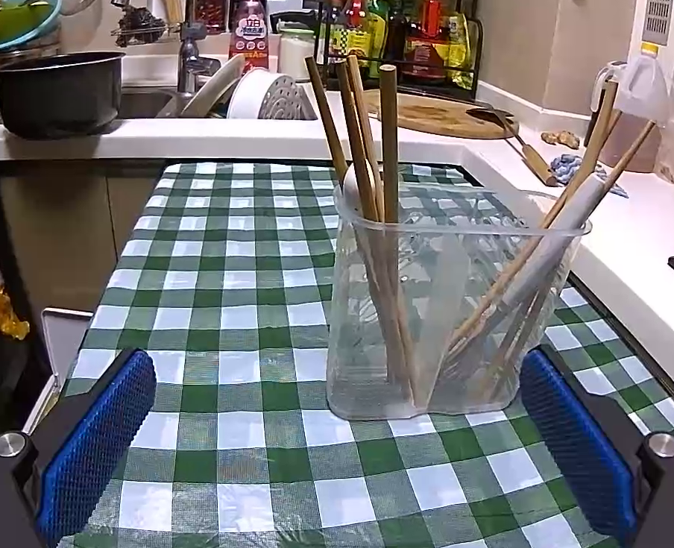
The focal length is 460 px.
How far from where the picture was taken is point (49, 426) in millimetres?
77

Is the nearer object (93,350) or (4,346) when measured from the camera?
(93,350)

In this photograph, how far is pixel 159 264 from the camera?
17.53 inches

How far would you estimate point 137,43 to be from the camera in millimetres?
911

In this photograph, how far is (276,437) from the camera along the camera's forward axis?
288 mm

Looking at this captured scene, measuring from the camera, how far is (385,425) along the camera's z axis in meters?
0.304

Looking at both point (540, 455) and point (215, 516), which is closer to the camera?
point (215, 516)

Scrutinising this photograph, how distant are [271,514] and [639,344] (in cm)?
36.7

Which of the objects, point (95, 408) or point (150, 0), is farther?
point (150, 0)

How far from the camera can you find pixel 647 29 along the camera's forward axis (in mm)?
708

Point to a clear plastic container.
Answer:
(451, 308)

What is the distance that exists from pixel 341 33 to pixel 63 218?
74.1cm

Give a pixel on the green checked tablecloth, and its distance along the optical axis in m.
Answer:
[265,517], 0.236 m

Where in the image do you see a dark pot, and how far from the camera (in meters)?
(60,92), 0.527 meters

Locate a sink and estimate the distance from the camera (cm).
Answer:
[145,99], 89.5 cm

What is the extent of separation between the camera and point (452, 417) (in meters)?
0.314

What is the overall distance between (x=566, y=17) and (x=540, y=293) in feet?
2.495

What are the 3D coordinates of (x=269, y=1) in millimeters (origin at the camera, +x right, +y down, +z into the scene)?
(-194, -762, 1123)

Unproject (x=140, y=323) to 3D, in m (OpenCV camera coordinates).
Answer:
(-0.167, 0.045, 0.366)

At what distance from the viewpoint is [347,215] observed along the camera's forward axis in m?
0.231

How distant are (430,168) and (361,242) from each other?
559 millimetres

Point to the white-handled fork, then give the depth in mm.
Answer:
(563, 218), 247 mm
